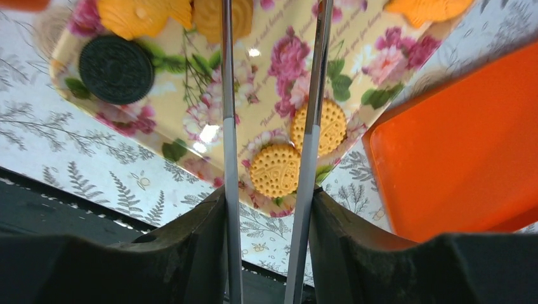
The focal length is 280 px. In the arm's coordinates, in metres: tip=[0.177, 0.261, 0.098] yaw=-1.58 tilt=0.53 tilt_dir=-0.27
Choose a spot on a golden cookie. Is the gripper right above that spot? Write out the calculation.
Golden cookie: at (277, 161)
Going straight down, the gripper lands at: (255, 140)
Error right in the picture: about 0.017 m
Error up in the picture: about -0.016 m
Picture right, in the arm's axes = (cos(yaw), sin(yaw)) = (cos(-1.58), sin(-1.58)) = (-0.009, -1.000)
Picture up, in the arm's axes = (-sin(yaw), cos(yaw)) = (1.000, -0.009)
Move = error right * picture right + error up * picture up = 0.017 * (-0.009, -1.000) + (-0.016) * (1.000, -0.009) = (-0.016, -0.017) m
Target = tip + move = (0.177, 0.261) + (-0.016, -0.017) = (0.161, 0.244) m
Distance to move = sqrt((-0.016)^2 + (-0.017)^2) = 0.023 m
Lined up (within 0.02 m)? 0.023 >= 0.02, so no
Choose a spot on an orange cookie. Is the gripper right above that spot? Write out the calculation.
Orange cookie: at (135, 18)
Going straight down, the gripper lands at: (255, 140)
Error right in the picture: about -0.075 m
Error up in the picture: about 0.091 m
Picture right, in the arm's axes = (cos(yaw), sin(yaw)) = (cos(-1.58), sin(-1.58)) = (-0.009, -1.000)
Picture up, in the arm's axes = (-sin(yaw), cos(yaw)) = (1.000, -0.009)
Move = error right * picture right + error up * picture up = -0.075 * (-0.009, -1.000) + 0.091 * (1.000, -0.009) = (0.092, 0.074) m
Target = tip + move = (0.177, 0.261) + (0.092, 0.074) = (0.269, 0.335) m
Distance to move = sqrt(0.092^2 + 0.074^2) = 0.118 m
Lined up (within 0.02 m)? 0.118 >= 0.02, so no
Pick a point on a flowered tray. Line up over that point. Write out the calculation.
Flowered tray: at (380, 50)
Going straight down, the gripper lands at: (255, 140)
Error right in the picture: about 0.102 m
Error up in the picture: about 0.071 m
Picture right, in the arm's axes = (cos(yaw), sin(yaw)) = (cos(-1.58), sin(-1.58)) = (-0.009, -1.000)
Picture up, in the arm's axes = (-sin(yaw), cos(yaw)) = (1.000, -0.009)
Move = error right * picture right + error up * picture up = 0.102 * (-0.009, -1.000) + 0.071 * (1.000, -0.009) = (0.070, -0.103) m
Target = tip + move = (0.177, 0.261) + (0.070, -0.103) = (0.247, 0.158) m
Distance to move = sqrt(0.070^2 + (-0.103)^2) = 0.125 m
Already lined up (within 0.02 m)? 0.125 >= 0.02, so no
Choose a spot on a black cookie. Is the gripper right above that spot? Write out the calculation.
Black cookie: at (117, 72)
Going straight down, the gripper lands at: (255, 140)
Error right in the picture: about -0.094 m
Error up in the picture: about 0.058 m
Picture right, in the arm's axes = (cos(yaw), sin(yaw)) = (cos(-1.58), sin(-1.58)) = (-0.009, -1.000)
Picture up, in the arm's axes = (-sin(yaw), cos(yaw)) = (1.000, -0.009)
Move = error right * picture right + error up * picture up = -0.094 * (-0.009, -1.000) + 0.058 * (1.000, -0.009) = (0.059, 0.093) m
Target = tip + move = (0.177, 0.261) + (0.059, 0.093) = (0.236, 0.354) m
Distance to move = sqrt(0.059^2 + 0.093^2) = 0.110 m
Lined up (within 0.02 m)? 0.110 >= 0.02, so no
